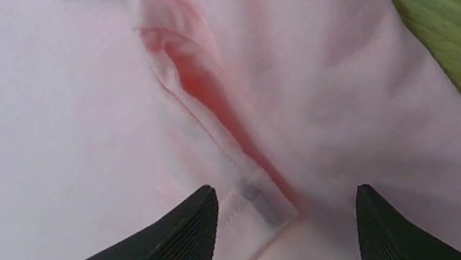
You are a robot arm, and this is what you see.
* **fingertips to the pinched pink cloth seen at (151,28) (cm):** 8
